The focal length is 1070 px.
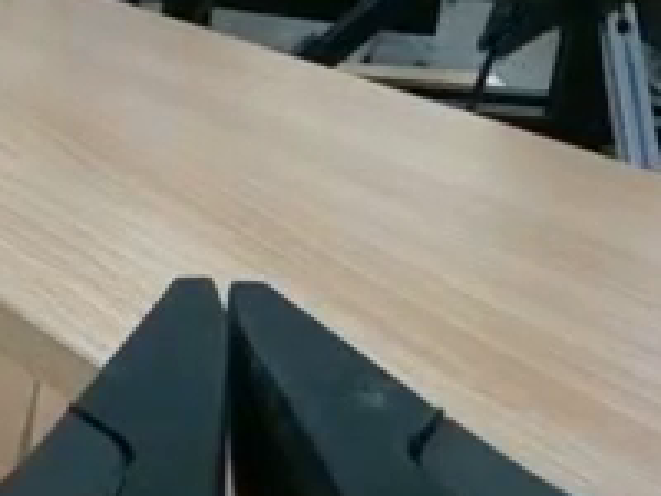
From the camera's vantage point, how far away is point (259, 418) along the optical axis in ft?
0.29

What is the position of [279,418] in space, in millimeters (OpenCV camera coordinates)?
(-4, 13, 83)

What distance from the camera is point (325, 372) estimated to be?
3.39 inches

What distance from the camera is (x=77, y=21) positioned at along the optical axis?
0.36 m

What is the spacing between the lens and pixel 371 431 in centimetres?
7.6

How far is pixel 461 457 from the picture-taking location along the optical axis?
73mm

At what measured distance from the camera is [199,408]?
7.7 cm

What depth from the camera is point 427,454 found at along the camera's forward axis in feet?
0.24

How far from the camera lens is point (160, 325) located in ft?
0.31

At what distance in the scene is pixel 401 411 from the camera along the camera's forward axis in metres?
0.08
